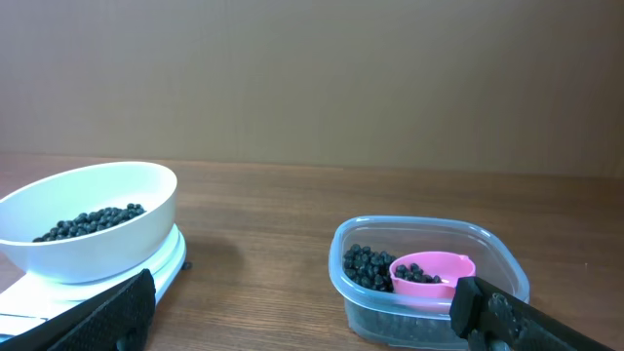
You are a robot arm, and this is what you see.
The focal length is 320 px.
**left or right for the bowl seen at column 88, row 219**
left

**Forward gap along the gripper's pointing direction between gripper tips and the bowl seen at column 88, row 219 in centimeters?**
around 22.5 cm

